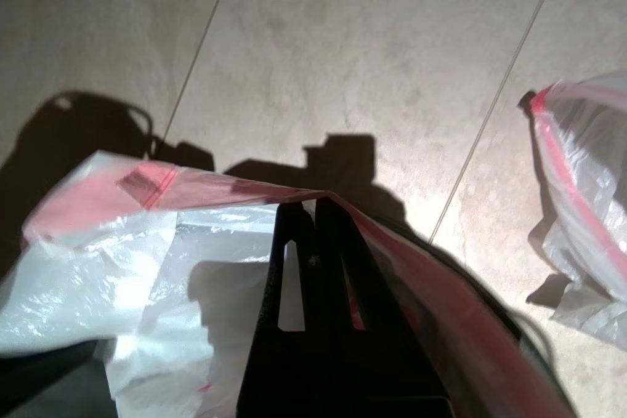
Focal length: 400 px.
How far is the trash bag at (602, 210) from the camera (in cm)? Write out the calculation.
Actual size ≈ 19.8 cm
Edge pixels: (602, 76), (602, 340)
Size in pixels = 340 - 76 = 264 px
Distance = focal length × actual size / size in pixels = 400 × 19.8 / 264 = 30.0 cm
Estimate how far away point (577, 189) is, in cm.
33.7
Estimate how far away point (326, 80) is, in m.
0.408
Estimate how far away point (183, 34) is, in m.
0.438
